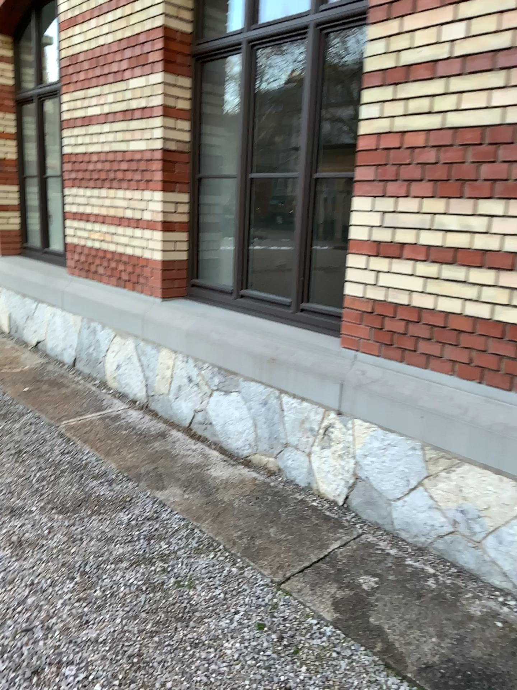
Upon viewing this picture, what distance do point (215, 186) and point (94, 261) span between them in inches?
57.8

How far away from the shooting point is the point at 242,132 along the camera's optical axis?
3.68 meters

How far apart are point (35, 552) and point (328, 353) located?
5.62 feet

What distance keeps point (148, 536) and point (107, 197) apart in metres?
2.89

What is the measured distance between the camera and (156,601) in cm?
228

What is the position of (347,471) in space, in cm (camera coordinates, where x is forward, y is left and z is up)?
(295, -47, -69)

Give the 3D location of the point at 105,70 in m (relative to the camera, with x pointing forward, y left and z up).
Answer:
(4.43, 1.18, 2.08)

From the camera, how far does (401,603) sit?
7.48 ft

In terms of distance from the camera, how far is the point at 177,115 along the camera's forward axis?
4.07 meters

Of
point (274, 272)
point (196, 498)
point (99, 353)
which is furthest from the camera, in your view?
point (99, 353)

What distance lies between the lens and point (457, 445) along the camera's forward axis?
97.1 inches

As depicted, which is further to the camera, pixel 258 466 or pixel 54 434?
pixel 54 434

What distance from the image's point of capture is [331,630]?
2156 mm

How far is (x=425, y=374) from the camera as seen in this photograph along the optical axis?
2.63 metres

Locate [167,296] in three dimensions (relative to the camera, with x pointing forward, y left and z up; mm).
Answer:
(4320, 685, 310)

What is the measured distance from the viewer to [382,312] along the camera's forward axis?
278 centimetres

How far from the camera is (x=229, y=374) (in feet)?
11.8

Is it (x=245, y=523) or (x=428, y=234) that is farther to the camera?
(x=245, y=523)

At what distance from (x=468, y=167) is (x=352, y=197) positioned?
0.61m

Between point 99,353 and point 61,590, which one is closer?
point 61,590

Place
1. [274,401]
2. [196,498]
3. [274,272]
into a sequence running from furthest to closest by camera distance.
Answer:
[274,272], [274,401], [196,498]

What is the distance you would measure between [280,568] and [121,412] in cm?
208

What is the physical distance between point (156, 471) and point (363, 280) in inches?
64.7
